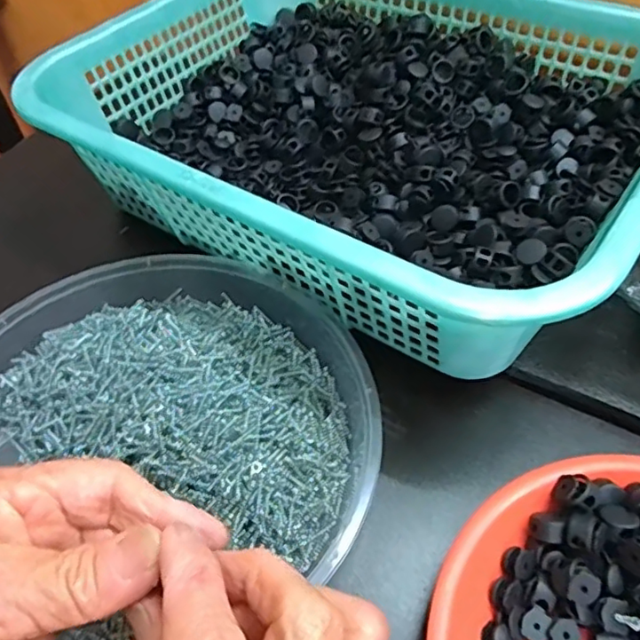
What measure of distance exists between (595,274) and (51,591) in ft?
0.750

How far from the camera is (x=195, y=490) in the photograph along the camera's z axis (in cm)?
27.8

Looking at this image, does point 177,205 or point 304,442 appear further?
point 177,205

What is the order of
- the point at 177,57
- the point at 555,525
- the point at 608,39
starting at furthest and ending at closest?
the point at 177,57 → the point at 608,39 → the point at 555,525

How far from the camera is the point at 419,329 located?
0.961 ft

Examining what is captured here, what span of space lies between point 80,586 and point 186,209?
0.237 m

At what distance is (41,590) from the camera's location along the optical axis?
6.55 inches

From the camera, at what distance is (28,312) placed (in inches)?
13.54

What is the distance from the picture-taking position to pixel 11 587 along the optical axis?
6.36 inches

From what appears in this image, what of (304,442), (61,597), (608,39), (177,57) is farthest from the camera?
(177,57)

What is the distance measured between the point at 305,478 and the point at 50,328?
7.22 inches

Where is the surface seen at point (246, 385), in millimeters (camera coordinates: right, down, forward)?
(-41, 36, 313)

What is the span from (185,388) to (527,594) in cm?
19.2

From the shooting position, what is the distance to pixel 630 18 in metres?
0.384

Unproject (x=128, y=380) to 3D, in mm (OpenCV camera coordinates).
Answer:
(-105, 33, 313)

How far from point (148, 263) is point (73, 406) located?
0.332 ft

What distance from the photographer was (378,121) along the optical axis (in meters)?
0.411

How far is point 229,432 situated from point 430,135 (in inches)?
10.07

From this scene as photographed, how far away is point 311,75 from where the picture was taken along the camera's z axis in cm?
46.2

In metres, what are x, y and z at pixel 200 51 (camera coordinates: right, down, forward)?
(-0.099, -0.219, 0.485)

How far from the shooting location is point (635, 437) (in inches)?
12.39

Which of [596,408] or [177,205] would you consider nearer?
[596,408]
